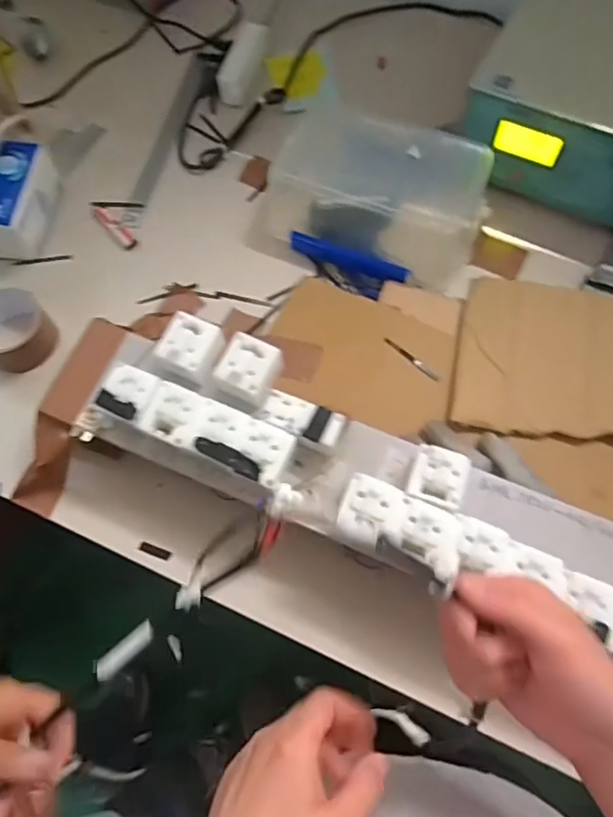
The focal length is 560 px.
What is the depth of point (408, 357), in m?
0.616
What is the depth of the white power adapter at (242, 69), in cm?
80.3
